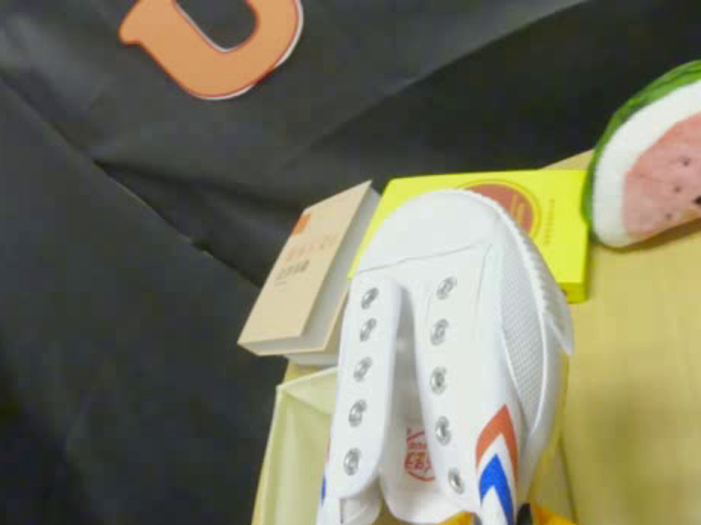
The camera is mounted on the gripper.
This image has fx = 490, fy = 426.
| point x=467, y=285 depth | 15 cm |
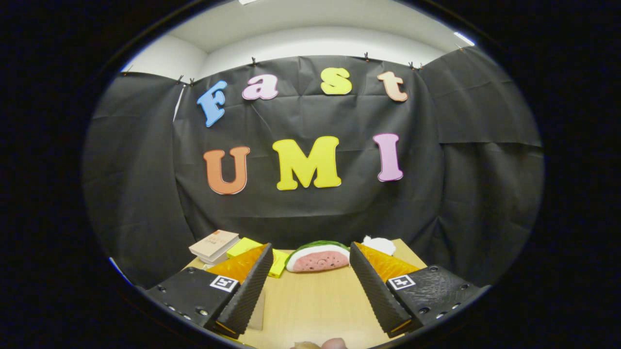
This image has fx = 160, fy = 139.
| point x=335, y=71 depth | 79 cm |
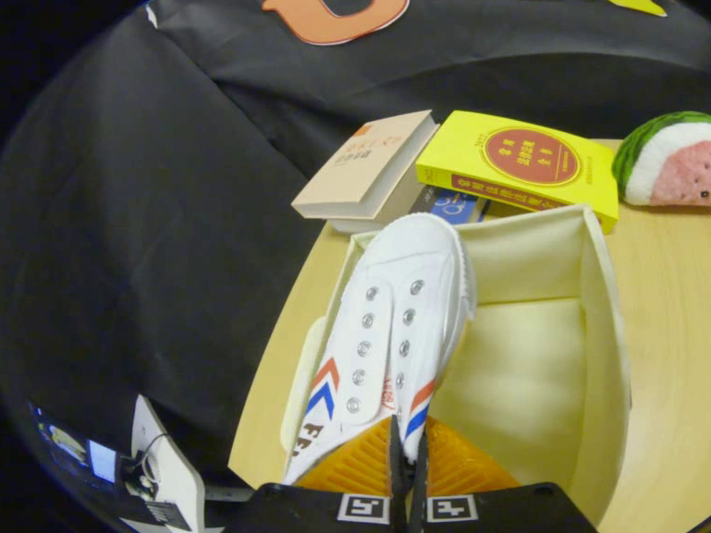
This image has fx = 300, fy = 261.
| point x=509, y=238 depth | 18 cm |
